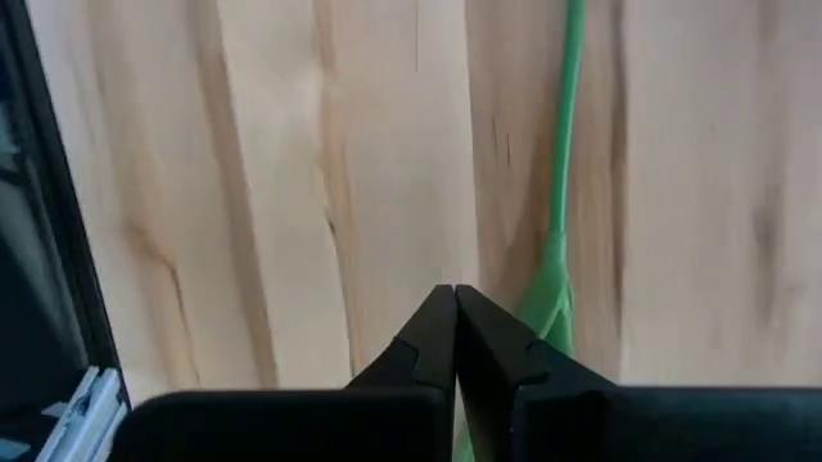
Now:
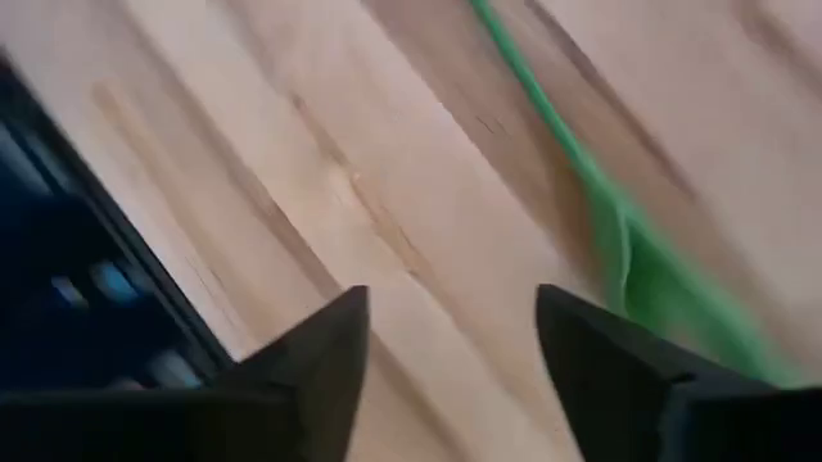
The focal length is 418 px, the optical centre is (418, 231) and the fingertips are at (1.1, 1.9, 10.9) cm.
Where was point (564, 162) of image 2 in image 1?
[541, 225]
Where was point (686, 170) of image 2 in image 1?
[626, 301]
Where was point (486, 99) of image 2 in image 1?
[513, 104]
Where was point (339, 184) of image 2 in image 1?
[311, 90]
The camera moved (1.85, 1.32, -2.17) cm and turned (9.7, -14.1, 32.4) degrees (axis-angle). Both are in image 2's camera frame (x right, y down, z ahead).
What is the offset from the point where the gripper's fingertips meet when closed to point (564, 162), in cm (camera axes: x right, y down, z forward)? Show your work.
In image 1: (541, 225)
Lens distortion: small
With the camera's turn undone = (541, 225) rotated by (-9.7, 14.1, -32.4) degrees = (653, 193)
Shift in x = 653 - 564 = 89 px
Pixels from centre = 653 - 418 = 235 px
Depth = (focal length * move right - pixels from centre * move ahead) / shift = (418 * 1.85 - 235 * (-2.17)) / 89 = (773.3 - (-509.95)) / 89 = 1283.25 / 89 = 14.4 cm
Right of the camera = (x - centre x) * depth / focal length = (564 - 418) * 14.4 / 418 = 5.0 cm
Down from the camera = (y - centre y) * depth / focal length = (162 - 231) * 14.4 / 418 = -2.4 cm
Offset = (right, down, depth) - fingertips = (5.0, -2.4, 14.4) - (1.1, 1.9, 10.9) = (3.9, -4.3, 3.5) cm
Between the fingers? no
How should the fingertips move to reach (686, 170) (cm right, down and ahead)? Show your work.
In image 1: (626, 301)
Lens distortion: small
With the camera's turn undone = (626, 301) rotated by (-9.7, 14.1, -32.4) degrees = (805, 209)
Shift in x = 805 - 686 = 119 px
Pixels from centre = 805 - 418 = 387 px
Depth = (focal length * move right - pixels from centre * move ahead) / shift = (418 * 1.85 - 387 * (-2.17)) / 119 = (773.3 - (-839.79)) / 119 = 1613.09 / 119 = 13.6 cm
Right of the camera = (x - centre x) * depth / focal length = (686 - 418) * 13.6 / 418 = 8.7 cm
Down from the camera = (y - centre y) * depth / focal length = (170 - 231) * 13.6 / 418 = -2.0 cm
Offset = (right, down, depth) - fingertips = (8.7, -2.0, 13.6) - (1.1, 1.9, 10.9) = (7.6, -3.9, 2.7) cm
Between the fingers? no
